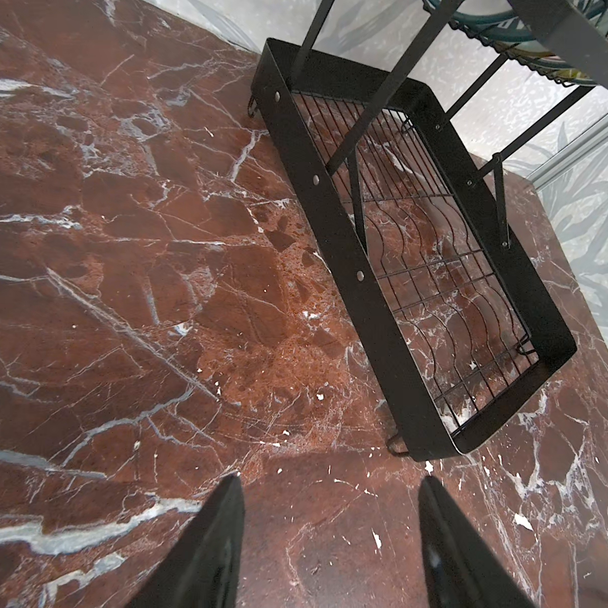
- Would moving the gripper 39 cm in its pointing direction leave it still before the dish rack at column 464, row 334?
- Nope
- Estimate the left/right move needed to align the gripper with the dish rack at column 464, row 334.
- Right 16.4 cm
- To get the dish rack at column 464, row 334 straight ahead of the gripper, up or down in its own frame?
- Down
